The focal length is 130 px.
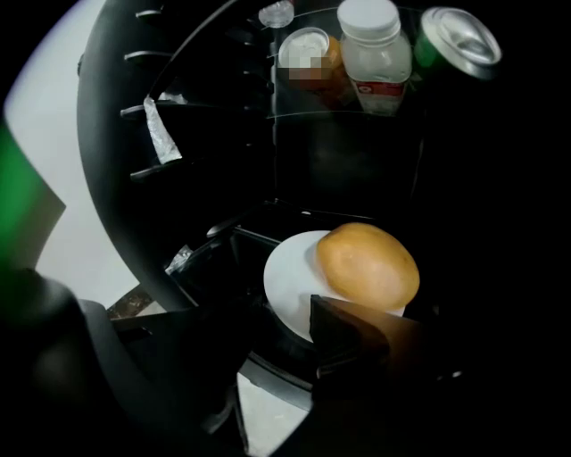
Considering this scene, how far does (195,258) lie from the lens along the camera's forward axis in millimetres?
172

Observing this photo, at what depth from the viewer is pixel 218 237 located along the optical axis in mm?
202

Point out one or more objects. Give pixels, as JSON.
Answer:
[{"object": "golden bun", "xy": [368, 264]}, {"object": "white plate", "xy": [287, 283]}]

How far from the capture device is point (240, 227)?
22.8 centimetres

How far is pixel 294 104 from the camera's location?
7.73 inches

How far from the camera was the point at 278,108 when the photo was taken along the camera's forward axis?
0.211m

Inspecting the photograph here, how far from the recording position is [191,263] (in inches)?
6.52
